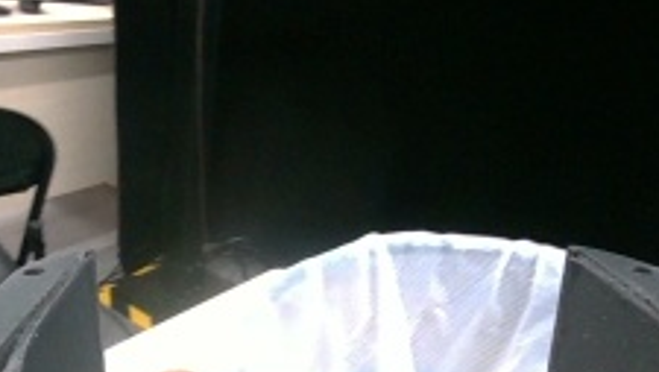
Query: depth from camera for the point at (x=569, y=103)
Give it in cm. Use a full sentence.
Result: Relative to the camera, the point at (x=569, y=103) sits at a depth of 133 cm.
Query: Distance of the point at (x=437, y=127) from the lens (cm)? Use a full sentence.
Result: From where the picture was taken, the point at (x=437, y=127) is about 149 cm away.
Query: depth of the point at (x=557, y=33)
Give it in cm. Use a full sentence.
Result: The camera sees the point at (x=557, y=33) at a depth of 131 cm.
Query: How far is the point at (x=57, y=95) from where the picture was taken (cm)? Use a full sentence.
Result: The camera is separated from the point at (x=57, y=95) by 171 cm.
Query: What's the 3D distance the point at (x=203, y=294) to the point at (x=519, y=341) (cm)? Reply in plain English.
Result: Straight-line distance, the point at (x=203, y=294) to the point at (x=519, y=341): 160 cm.
Query: The point at (x=519, y=341) or the point at (x=203, y=294): which one is nearer the camera? Use a full sentence.
Result: Of the point at (x=519, y=341) and the point at (x=203, y=294), nearest the camera position is the point at (x=519, y=341).
Query: Distance from the point at (x=437, y=127) to the point at (x=57, y=95) (cm)? Use a full sentence.
Result: The distance separating the point at (x=57, y=95) and the point at (x=437, y=127) is roughly 102 cm.
